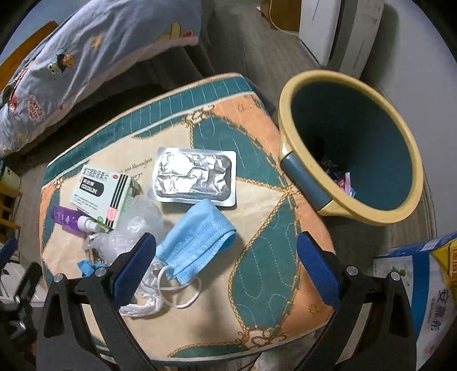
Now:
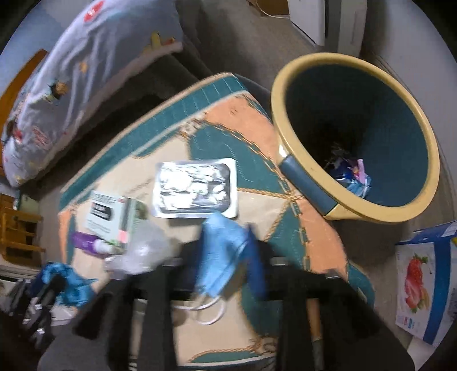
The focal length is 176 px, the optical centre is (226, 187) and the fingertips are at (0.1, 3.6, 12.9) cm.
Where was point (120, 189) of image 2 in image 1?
[115, 167]
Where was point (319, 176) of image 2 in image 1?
[317, 173]
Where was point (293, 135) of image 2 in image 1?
[296, 135]
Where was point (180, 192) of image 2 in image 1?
[179, 176]
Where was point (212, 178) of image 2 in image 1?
[214, 167]
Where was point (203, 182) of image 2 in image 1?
[204, 169]
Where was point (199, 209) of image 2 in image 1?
[198, 194]
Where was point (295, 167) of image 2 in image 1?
[295, 163]
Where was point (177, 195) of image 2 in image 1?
[176, 179]
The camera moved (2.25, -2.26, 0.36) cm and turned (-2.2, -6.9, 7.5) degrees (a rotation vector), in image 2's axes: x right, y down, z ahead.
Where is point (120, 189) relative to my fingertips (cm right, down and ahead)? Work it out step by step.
In image 1: (115, 167)
Lens distortion: too large to triangulate
Estimated depth ≈ 24.7 cm
Right of the camera ≈ -17.0 cm
Down from the camera ≈ 0.4 cm
Offset = (right, down, depth) − fingertips = (-17.0, 0.4, 24.7) − (0.1, 3.6, 12.9) = (-17.1, -3.2, 11.8) cm
Would the fingertips close on that exact spot? no
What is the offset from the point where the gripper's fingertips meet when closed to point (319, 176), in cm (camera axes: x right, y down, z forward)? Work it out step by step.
In image 1: (317, 173)
Lens distortion: too large to triangulate
Estimated depth ≈ 14.0 cm
Right of the camera ≈ 8.2 cm
Down from the camera ≈ -0.9 cm
Offset = (right, down, depth) − fingertips = (8.2, -0.9, 14.0) − (0.1, 3.6, 12.9) = (8.1, -4.5, 1.1) cm
Would the fingertips close on that exact spot? no
